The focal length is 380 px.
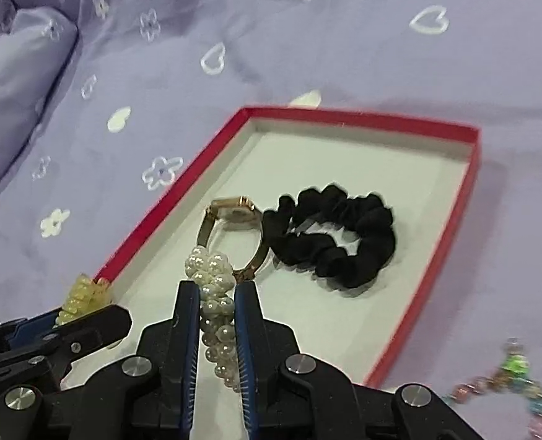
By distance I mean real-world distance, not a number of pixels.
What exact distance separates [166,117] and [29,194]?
22.8 centimetres

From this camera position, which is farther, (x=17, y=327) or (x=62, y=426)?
(x=17, y=327)

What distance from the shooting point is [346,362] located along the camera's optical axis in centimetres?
18.6

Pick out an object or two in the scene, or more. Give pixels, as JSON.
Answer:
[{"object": "pearl bracelet", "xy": [217, 301]}]

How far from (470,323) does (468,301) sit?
0.012 meters

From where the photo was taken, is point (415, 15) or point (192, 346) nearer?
point (192, 346)

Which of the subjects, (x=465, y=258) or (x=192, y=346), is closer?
(x=192, y=346)

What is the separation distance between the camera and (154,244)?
11.69 inches

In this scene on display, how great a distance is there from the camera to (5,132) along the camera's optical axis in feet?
1.639

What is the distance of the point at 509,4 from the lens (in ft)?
0.810

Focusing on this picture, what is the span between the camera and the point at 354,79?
0.302 meters

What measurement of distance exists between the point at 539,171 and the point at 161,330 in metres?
0.224

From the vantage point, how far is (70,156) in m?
0.443

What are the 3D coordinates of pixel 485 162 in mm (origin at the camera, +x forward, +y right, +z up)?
(214, 139, 33)

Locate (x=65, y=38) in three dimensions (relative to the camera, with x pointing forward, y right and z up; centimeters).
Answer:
(55.7, -36.3, 32.9)

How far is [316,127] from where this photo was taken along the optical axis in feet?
0.977

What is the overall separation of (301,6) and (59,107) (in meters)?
0.433

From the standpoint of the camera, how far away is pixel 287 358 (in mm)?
84
